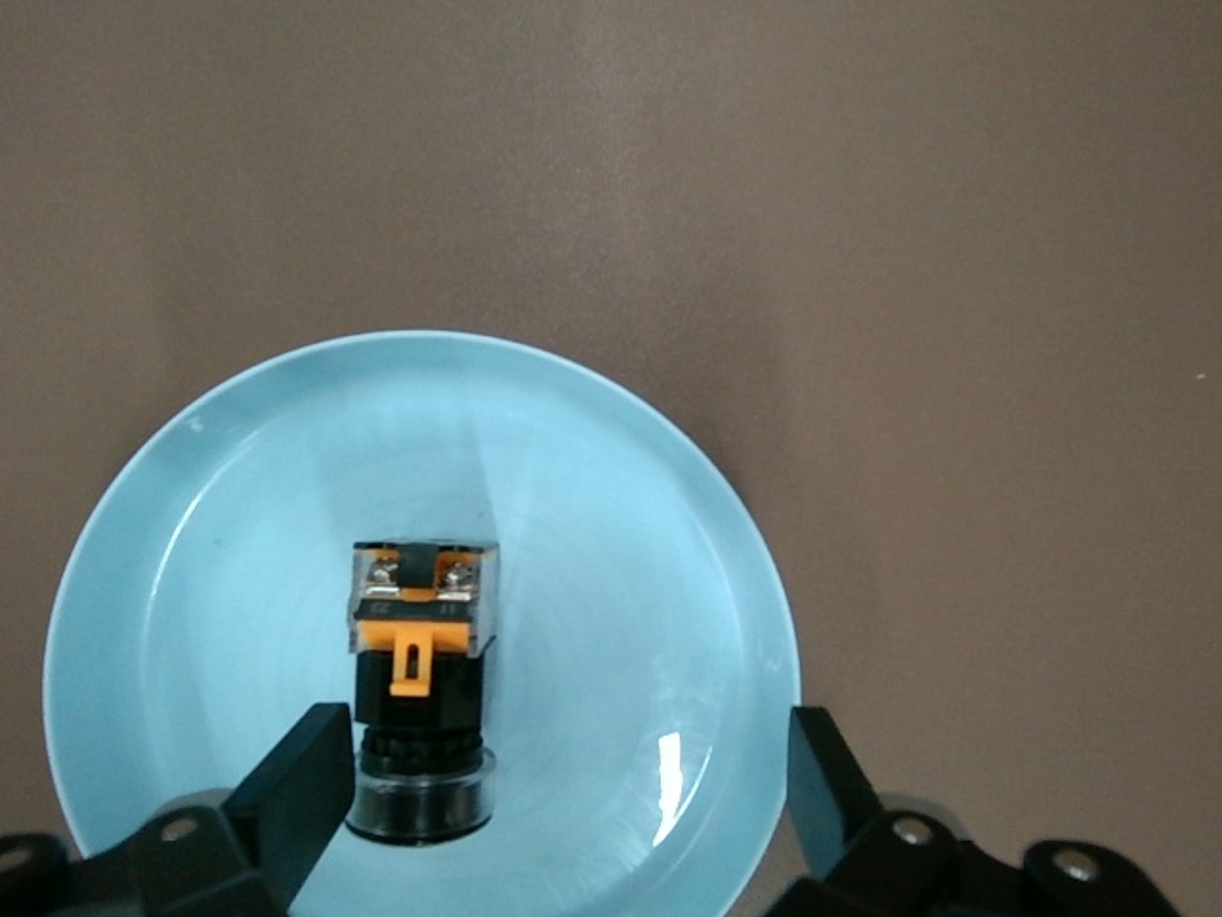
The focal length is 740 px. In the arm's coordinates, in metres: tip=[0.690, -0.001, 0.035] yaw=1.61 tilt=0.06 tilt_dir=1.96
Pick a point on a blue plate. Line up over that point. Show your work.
Blue plate: pixel (646, 673)
Where the gripper would land: (571, 691)
Error right in the image ~ 0.020 m
Error up in the image ~ 0.004 m
Image right, in the arm's axes = (cos(yaw), sin(yaw)) = (cos(1.61), sin(1.61)) = (-0.039, 0.999)
Image up, in the arm's axes = (-sin(yaw), cos(yaw)) = (-0.999, -0.039)
Move = error right * image right + error up * image up = 0.020 * (-0.039, 0.999) + 0.004 * (-0.999, -0.039) = (-0.005, 0.020) m
Goal = tip + move = (0.690, -0.001) + (-0.005, 0.020) = (0.685, 0.019) m
Distance to move = sqrt((-0.005)**2 + 0.020**2) = 0.021 m
Lined up before the move (within 0.02 m)? 0.021 >= 0.02, so no
